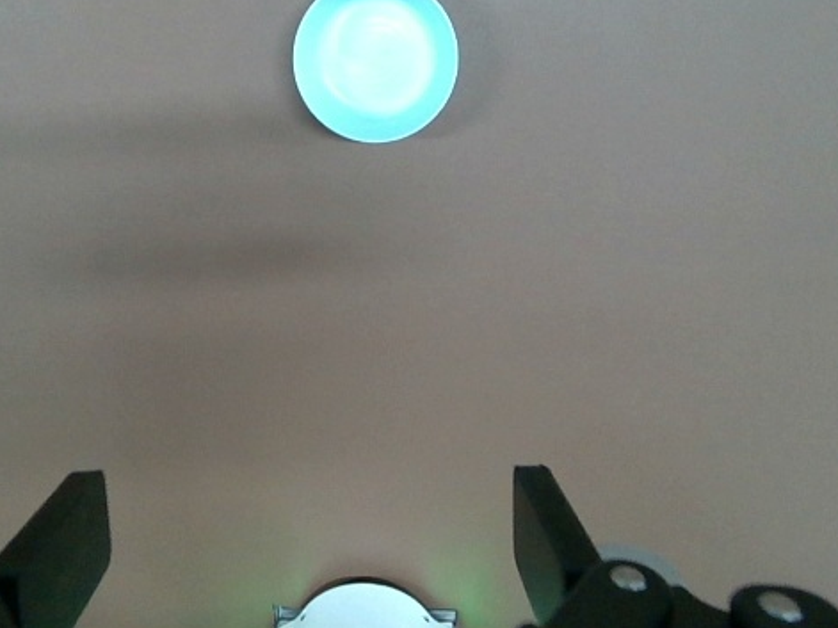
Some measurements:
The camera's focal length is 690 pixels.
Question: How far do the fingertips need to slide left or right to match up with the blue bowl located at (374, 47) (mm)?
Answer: 28mm to the right

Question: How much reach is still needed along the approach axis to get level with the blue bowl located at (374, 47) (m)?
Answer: 0.381m

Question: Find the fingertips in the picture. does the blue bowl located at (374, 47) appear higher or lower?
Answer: higher

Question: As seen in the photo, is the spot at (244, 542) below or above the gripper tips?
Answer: below

